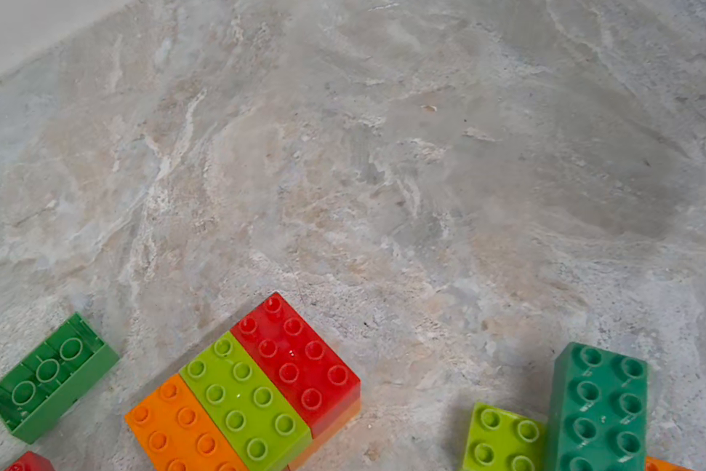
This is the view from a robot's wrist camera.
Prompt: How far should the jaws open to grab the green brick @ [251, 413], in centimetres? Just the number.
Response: 3.0

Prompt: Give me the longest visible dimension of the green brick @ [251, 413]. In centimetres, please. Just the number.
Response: 6.4

